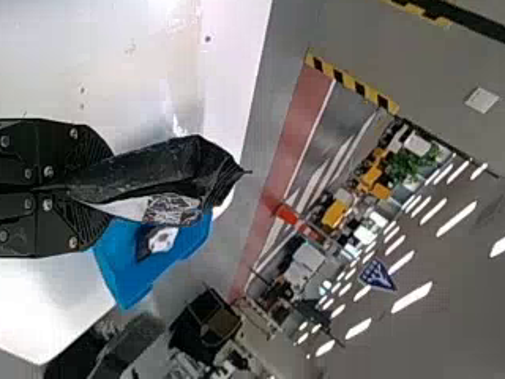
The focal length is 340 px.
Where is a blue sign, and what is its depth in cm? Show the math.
Position in the image: (374, 277)
Opposite edges: (366, 266), (389, 290)
Apparent size = √((389 − 366)² + (290 − 266)²) = 33 px
Actual size ≈ 41.3 cm
Distance = focal length × actual size ÷ apparent size = 340 × 41.3 ÷ 33 = 425.5 cm
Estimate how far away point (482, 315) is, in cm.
367.6
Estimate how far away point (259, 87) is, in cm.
240.3
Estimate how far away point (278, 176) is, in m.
4.135
